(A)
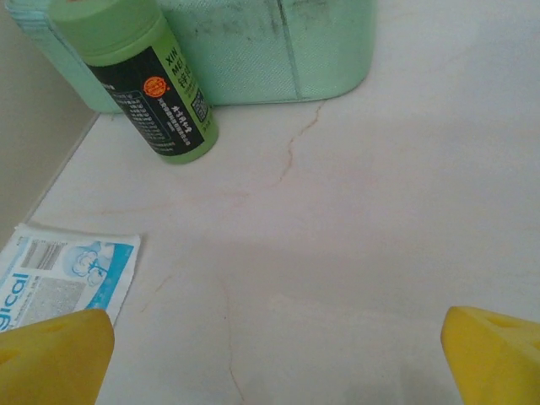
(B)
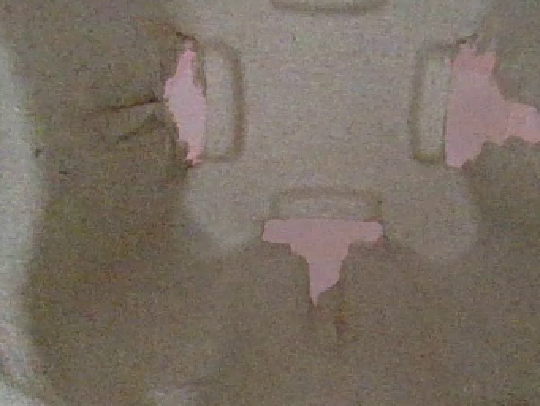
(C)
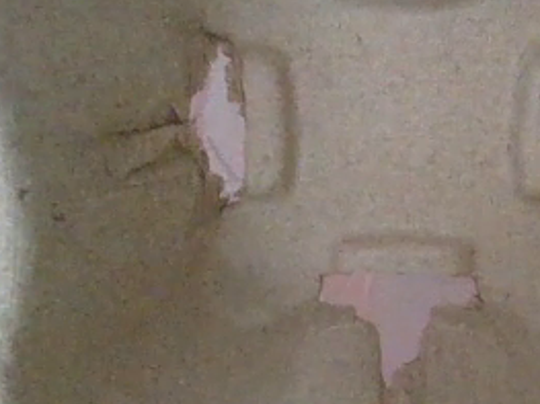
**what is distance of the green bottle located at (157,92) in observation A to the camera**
18.6 centimeters.

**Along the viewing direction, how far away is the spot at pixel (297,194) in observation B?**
11.5 centimeters.

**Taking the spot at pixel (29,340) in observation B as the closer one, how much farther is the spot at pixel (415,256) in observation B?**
2.7 centimeters.

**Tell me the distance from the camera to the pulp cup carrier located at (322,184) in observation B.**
11.5 centimeters.

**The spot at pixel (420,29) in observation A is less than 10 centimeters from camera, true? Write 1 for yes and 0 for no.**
0

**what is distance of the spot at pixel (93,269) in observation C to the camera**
8.9 centimeters.

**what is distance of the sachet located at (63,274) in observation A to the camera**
19.9 centimeters.

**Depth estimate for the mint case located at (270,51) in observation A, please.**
20.6 centimeters.

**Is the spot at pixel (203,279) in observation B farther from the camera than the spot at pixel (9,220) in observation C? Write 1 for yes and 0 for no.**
1

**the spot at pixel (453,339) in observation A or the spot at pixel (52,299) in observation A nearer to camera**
The spot at pixel (453,339) in observation A.

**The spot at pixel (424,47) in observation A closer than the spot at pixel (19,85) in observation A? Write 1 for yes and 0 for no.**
1

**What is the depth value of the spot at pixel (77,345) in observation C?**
8.9 centimeters.

